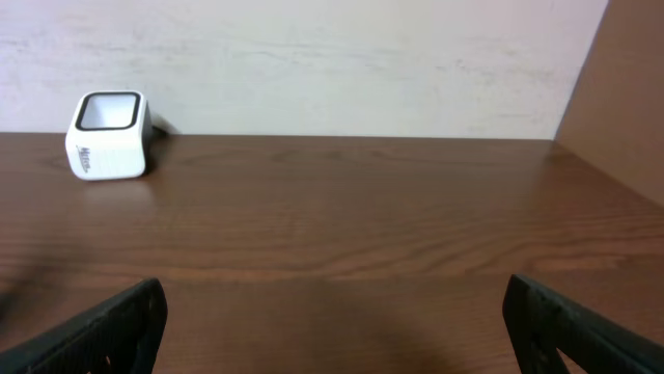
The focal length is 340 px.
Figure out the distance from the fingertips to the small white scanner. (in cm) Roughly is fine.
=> Approximately 44 centimetres.
